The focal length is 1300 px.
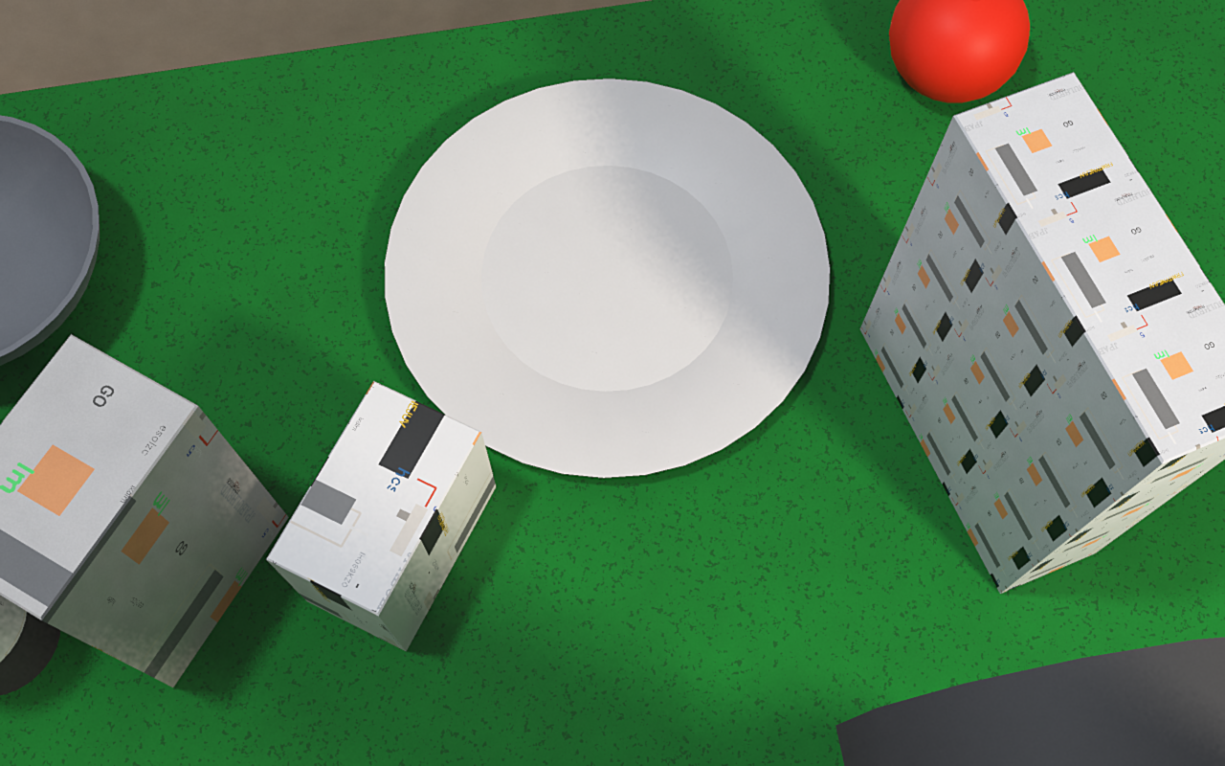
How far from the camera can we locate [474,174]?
0.709 metres

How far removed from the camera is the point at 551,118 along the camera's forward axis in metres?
0.722

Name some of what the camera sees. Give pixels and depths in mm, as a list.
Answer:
- plate (607,278): 693 mm

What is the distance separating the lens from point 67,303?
0.636 meters

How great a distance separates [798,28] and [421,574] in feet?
1.292

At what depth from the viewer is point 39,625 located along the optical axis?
602 mm

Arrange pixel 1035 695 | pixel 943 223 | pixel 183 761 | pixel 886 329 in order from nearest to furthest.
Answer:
pixel 1035 695 → pixel 943 223 → pixel 183 761 → pixel 886 329

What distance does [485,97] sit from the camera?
741mm

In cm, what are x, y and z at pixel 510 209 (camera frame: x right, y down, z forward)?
(-5.6, -9.5, 70.9)

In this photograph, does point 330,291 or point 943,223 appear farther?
point 330,291

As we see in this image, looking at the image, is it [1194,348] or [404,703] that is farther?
[404,703]

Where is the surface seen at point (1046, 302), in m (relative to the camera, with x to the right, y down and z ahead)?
(0.162, -0.030, 0.485)

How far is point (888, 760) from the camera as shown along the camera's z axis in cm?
25.2

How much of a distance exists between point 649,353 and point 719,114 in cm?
14.6

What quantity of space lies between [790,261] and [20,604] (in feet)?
1.328

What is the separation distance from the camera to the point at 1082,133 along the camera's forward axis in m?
0.498

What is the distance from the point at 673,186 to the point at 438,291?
5.61 inches

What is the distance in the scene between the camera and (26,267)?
694 mm
